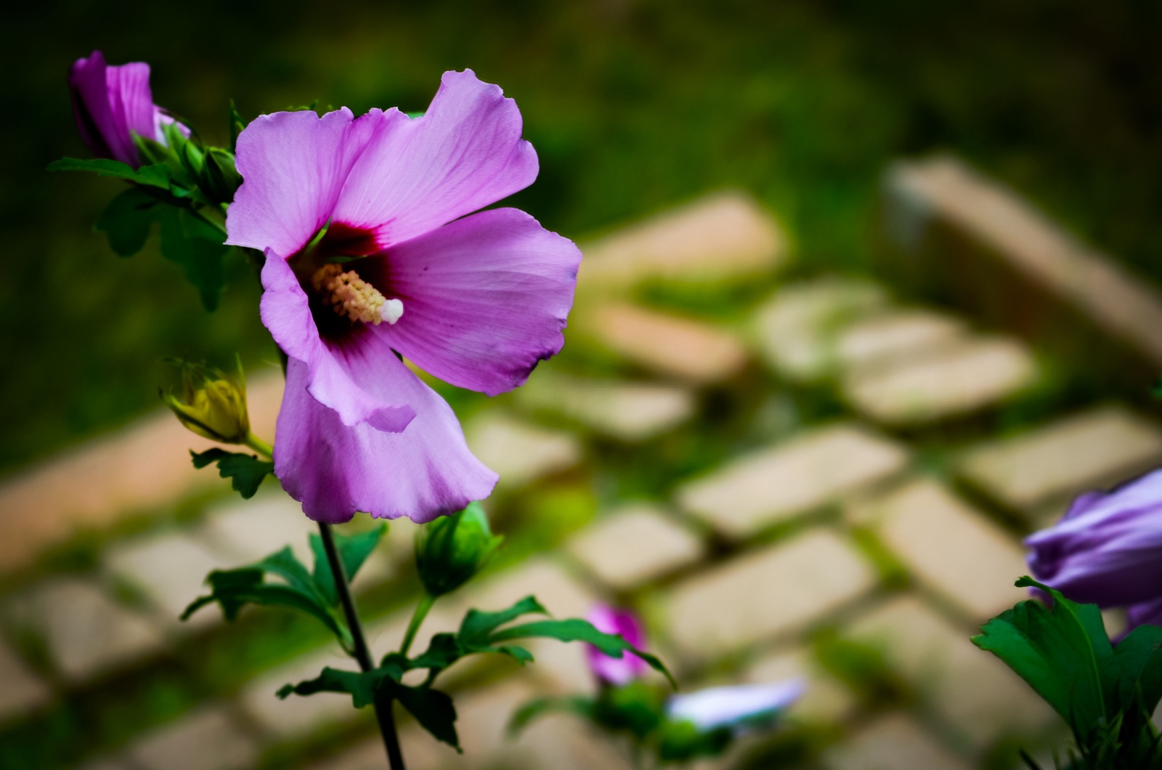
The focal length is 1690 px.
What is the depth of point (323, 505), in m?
0.31
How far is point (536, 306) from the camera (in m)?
0.33
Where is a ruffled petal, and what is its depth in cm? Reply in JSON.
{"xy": [375, 456], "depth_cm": 31.5}
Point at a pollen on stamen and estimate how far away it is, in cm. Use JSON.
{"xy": [354, 296], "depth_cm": 33.6}
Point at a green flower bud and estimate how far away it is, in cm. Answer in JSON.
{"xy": [453, 549], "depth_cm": 38.6}
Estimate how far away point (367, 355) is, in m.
0.33
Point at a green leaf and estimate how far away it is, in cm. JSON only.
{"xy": [579, 634], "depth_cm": 37.0}
